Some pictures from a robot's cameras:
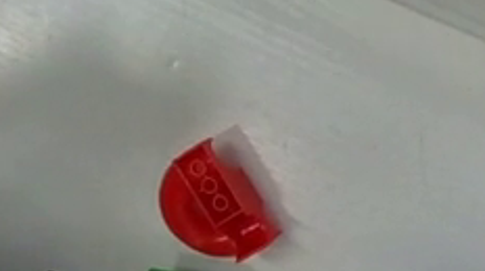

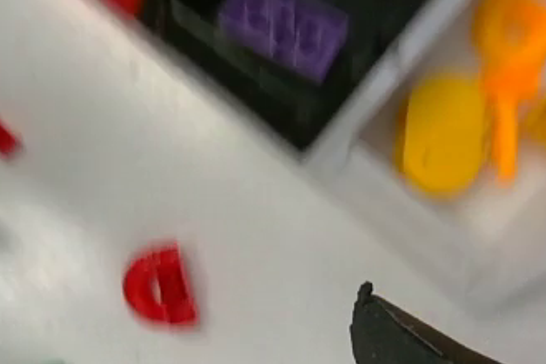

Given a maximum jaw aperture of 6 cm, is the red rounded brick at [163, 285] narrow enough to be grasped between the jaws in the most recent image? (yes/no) yes
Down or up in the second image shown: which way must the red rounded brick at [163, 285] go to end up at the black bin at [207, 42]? up
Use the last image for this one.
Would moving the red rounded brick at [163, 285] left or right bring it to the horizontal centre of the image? right
